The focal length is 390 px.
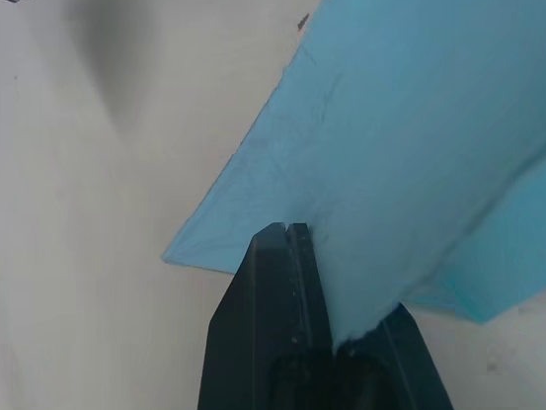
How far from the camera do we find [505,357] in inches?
3.66

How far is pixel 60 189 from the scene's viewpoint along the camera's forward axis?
0.18m

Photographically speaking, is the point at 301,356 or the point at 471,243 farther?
the point at 471,243

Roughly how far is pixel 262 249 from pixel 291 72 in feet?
0.23

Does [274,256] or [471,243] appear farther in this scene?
[471,243]

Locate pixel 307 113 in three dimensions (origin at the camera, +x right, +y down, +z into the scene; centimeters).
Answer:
(1.0, -2.7, 11.5)

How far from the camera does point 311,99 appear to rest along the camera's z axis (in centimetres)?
11.5

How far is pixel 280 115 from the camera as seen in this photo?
0.12m

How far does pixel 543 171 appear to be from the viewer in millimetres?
104

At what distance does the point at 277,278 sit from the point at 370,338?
0.02 meters

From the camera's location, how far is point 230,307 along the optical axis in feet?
0.22

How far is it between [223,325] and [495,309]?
2.81 inches

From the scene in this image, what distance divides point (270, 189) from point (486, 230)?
59 millimetres

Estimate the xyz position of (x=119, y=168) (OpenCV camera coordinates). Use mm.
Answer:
(-67, -16, 169)

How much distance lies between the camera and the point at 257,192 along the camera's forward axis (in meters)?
0.12

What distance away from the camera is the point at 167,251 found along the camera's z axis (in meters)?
0.14

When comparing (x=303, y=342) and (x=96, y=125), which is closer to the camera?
(x=303, y=342)
